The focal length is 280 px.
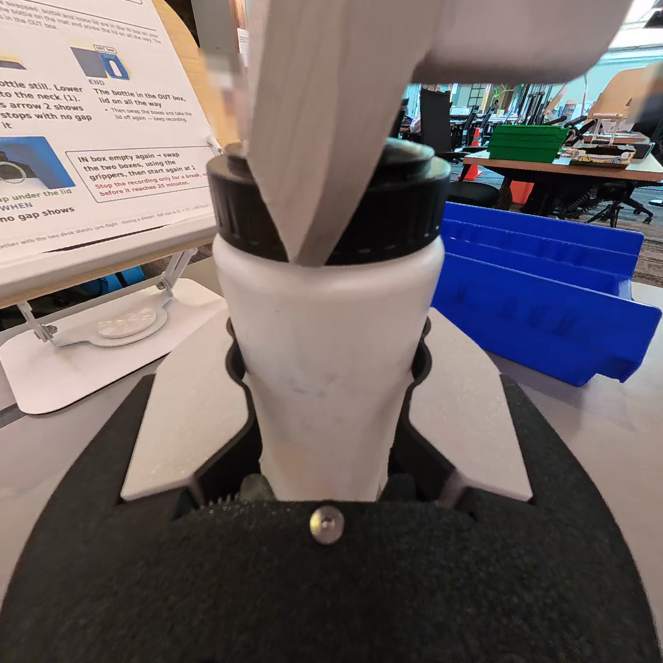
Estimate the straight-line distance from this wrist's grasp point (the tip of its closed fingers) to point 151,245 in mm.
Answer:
184

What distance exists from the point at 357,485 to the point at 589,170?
161.0 centimetres

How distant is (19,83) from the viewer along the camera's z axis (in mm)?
198

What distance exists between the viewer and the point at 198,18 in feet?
15.752

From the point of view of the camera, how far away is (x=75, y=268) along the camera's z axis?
0.198m

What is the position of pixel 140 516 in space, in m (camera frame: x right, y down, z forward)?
(-0.037, 0.036, 0.054)

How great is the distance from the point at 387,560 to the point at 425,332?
0.262 ft

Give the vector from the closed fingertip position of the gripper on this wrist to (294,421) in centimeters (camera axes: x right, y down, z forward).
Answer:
(-1.1, 4.1, -4.7)

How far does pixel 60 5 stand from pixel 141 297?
27.8 centimetres

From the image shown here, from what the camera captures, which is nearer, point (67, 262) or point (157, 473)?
point (157, 473)

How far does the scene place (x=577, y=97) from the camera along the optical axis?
242.1 centimetres

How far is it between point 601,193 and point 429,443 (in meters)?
1.935

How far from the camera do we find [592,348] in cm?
24.6

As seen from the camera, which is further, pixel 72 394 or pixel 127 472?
pixel 72 394

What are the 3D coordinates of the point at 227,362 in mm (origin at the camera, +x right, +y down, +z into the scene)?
(-34, 10, 92)

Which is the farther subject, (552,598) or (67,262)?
(67,262)

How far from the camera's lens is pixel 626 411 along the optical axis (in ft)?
0.834

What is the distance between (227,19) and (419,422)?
670.6cm

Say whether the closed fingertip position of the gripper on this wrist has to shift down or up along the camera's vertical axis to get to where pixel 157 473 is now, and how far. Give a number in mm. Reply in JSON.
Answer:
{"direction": "down", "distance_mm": 41}

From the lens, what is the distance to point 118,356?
30.3 centimetres

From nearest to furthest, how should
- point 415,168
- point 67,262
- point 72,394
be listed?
point 415,168 < point 67,262 < point 72,394

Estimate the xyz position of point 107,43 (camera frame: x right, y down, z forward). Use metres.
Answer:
(-0.191, -0.246, 0.237)

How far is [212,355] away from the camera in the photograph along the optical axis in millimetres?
95

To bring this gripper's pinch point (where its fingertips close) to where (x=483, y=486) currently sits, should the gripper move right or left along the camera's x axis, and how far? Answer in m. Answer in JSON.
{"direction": "right", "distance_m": 0.033}

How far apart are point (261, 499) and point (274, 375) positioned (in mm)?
36

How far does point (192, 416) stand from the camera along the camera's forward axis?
73 millimetres

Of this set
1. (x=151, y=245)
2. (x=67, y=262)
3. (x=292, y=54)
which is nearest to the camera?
(x=292, y=54)
